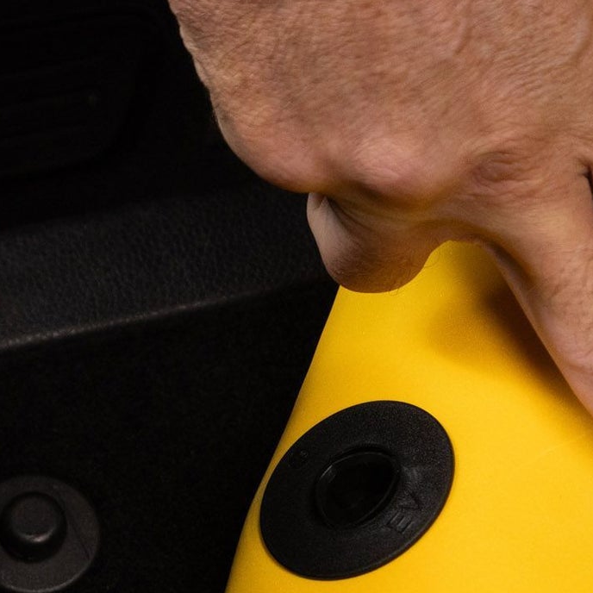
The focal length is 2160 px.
Do you know how wide the black grommet at column 356, row 490 is (inches)? Use a full sentence. Answer: Width-wise, the black grommet at column 356, row 490 comes in at 1.5 inches.
Compute the depth of the black grommet at column 356, row 490 in camera coordinates. Answer in inches. Use a full sentence. Answer: The scene depth at the black grommet at column 356, row 490 is 15.8 inches.
